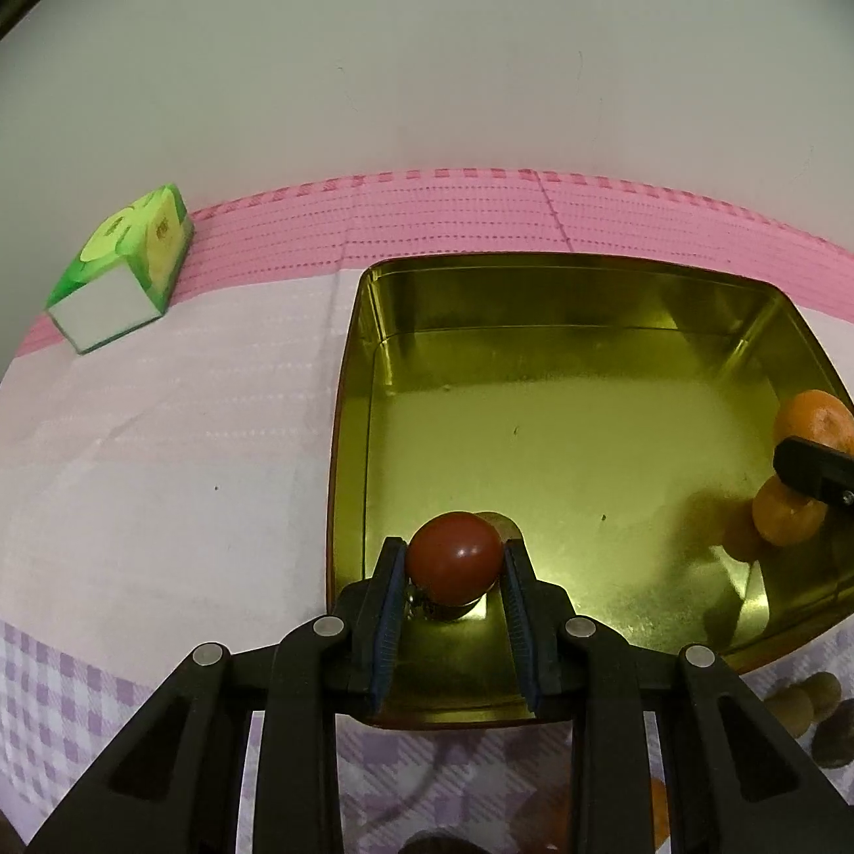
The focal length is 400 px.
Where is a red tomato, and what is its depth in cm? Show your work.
Location: (455, 556)
Endpoints: (421, 588), (490, 525)
Size in pixels = sqrt((490 - 421)^2 + (588 - 525)^2) = 93 px
Actual size: about 2.6 cm
Depth = focal length * actual size / size in pixels = 400 * 2.6 / 93 = 11.2 cm
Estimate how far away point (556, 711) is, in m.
0.07
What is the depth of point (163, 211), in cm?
22.1
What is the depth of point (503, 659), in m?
0.13
